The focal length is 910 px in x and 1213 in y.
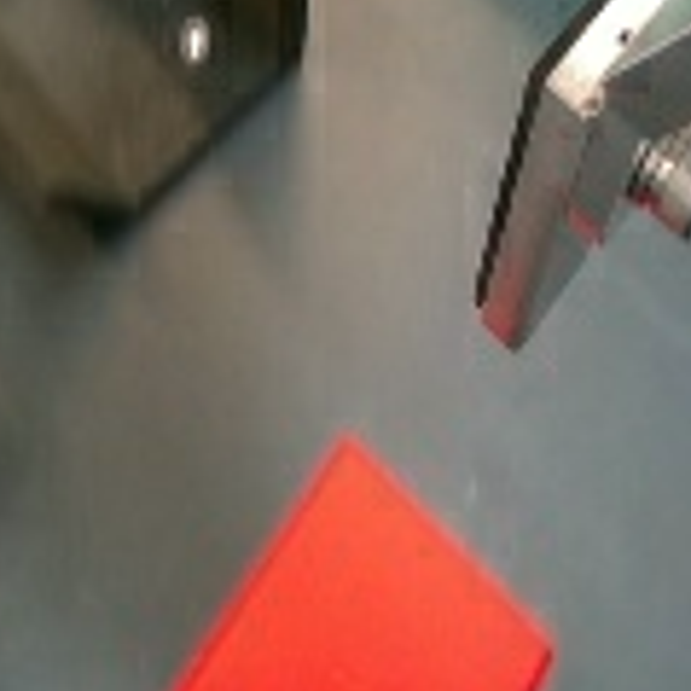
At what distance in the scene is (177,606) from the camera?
239 mm

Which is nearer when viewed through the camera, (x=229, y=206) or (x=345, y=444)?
(x=345, y=444)

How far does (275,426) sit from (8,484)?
2.96 inches

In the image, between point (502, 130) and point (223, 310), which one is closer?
point (223, 310)

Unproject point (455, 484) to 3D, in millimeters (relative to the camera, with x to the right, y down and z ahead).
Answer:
(30, 29, 259)

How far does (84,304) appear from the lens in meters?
0.269

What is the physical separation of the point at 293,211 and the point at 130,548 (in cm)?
9.5

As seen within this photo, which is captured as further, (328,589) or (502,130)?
(502,130)

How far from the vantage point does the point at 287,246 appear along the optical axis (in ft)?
0.929

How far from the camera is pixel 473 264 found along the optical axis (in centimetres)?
28.7

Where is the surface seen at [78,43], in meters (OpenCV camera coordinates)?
(-0.091, -0.077, 0.298)

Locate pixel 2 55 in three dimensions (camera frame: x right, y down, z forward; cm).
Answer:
(-11.3, -7.2, 28.5)

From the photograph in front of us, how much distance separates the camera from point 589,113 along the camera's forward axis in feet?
0.379

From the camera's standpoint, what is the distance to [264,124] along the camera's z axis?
0.987ft

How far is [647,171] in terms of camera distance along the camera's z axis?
0.393ft

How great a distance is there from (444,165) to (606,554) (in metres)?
0.105

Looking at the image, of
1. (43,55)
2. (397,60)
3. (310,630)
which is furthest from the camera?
(397,60)

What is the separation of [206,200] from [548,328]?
0.362ft

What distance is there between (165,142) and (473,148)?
10.2 cm

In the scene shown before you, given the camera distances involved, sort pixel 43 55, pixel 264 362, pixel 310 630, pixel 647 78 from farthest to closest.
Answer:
pixel 43 55 → pixel 264 362 → pixel 310 630 → pixel 647 78

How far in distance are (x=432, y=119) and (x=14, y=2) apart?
14.9 centimetres

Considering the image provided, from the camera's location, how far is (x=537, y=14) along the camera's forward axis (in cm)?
33.0

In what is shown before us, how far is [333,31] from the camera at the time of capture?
31.9 cm
